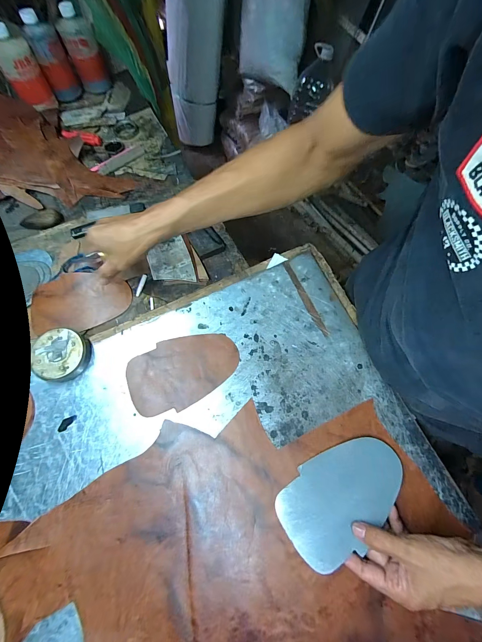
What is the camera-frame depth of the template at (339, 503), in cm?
34.6
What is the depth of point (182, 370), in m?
0.410
